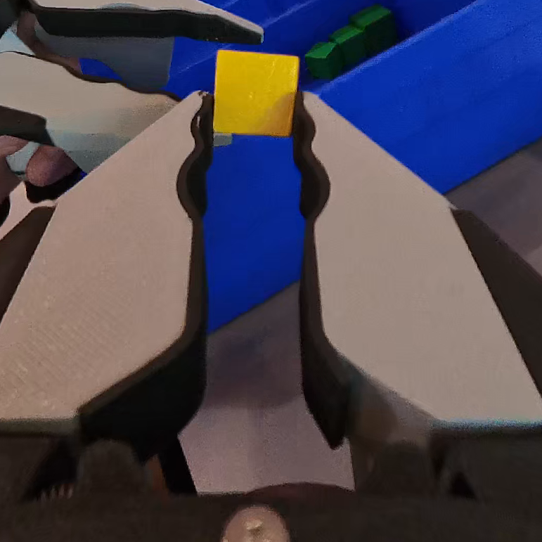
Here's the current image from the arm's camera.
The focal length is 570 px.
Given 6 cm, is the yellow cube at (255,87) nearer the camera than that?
no
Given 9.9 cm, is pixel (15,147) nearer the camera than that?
no
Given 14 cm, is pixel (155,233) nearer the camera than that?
yes
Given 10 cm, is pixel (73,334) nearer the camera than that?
yes
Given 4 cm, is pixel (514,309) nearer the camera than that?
no
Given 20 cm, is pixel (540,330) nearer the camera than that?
yes
